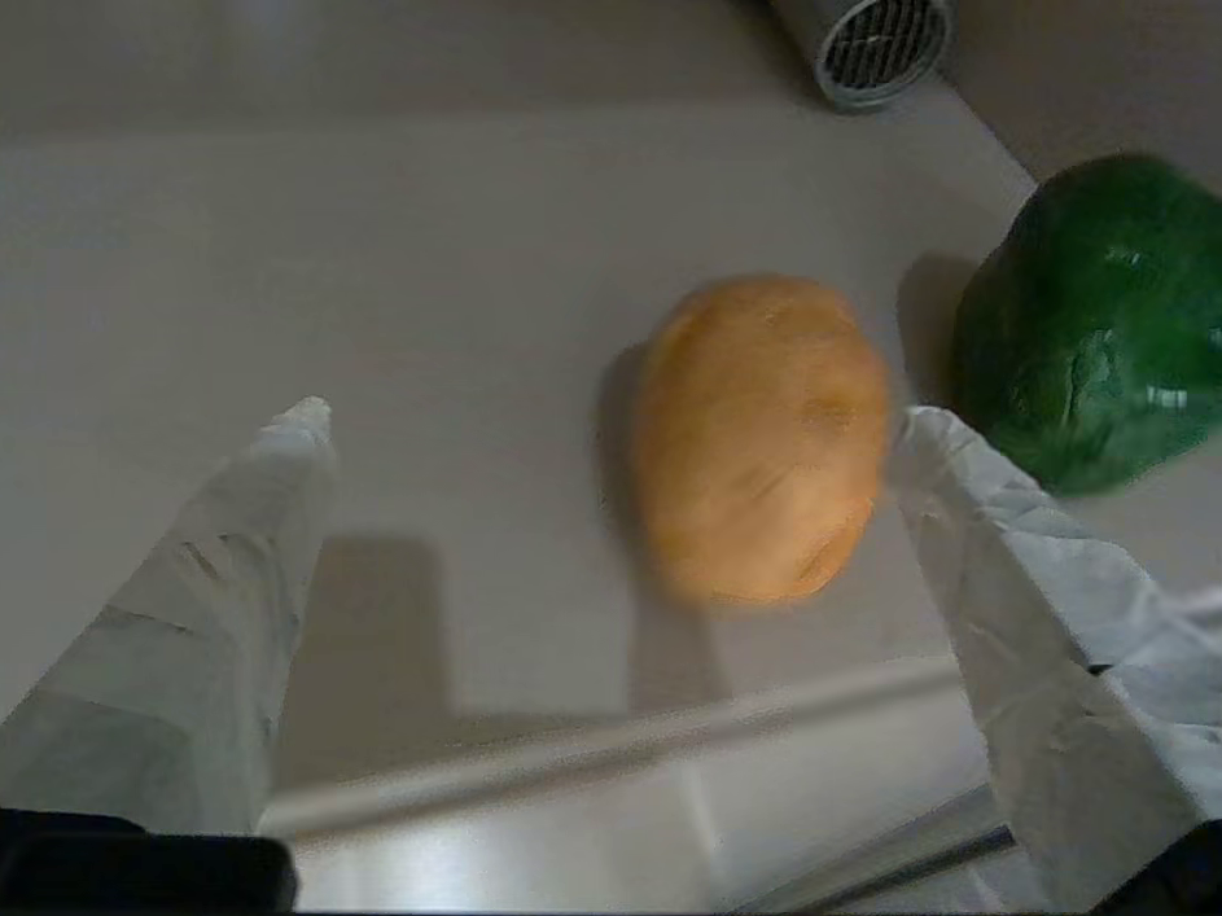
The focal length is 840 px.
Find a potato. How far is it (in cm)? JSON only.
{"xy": [766, 397], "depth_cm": 18.5}
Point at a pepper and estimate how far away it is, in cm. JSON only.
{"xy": [1129, 306], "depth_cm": 20.8}
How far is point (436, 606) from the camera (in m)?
0.219
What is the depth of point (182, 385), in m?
0.246
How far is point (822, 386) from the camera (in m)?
0.187
